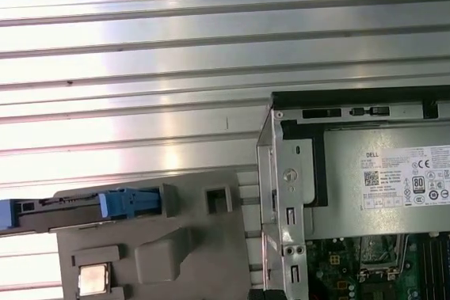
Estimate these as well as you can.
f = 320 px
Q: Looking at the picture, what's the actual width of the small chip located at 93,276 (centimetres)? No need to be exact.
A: That'd be about 3 cm.
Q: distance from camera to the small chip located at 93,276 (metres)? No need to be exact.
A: The depth is 0.35 m.
